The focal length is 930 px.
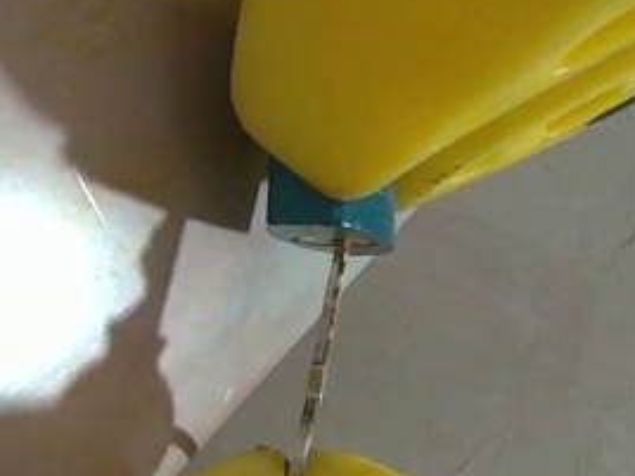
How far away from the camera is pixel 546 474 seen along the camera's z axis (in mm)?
277

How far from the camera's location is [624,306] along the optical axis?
0.346 m

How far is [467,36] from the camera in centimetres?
6.8

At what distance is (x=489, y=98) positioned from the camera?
0.237 feet

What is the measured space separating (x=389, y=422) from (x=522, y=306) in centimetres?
8.0

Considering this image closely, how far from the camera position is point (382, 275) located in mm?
303

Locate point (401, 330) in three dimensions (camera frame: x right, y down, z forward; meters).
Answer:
(0.026, 0.028, 0.291)

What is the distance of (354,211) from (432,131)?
0.017 meters

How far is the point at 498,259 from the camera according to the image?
1.095 feet

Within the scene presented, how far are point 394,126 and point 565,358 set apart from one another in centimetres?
25.3

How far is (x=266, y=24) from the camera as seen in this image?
0.077m

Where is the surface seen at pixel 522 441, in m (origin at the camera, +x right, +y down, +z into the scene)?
(0.060, 0.060, 0.282)

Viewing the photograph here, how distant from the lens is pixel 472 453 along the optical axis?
27.1cm

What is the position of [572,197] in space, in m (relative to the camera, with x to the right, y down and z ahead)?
(0.103, -0.017, 0.379)

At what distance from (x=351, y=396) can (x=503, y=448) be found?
0.048m

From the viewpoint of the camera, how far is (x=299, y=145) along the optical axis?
8.3 centimetres
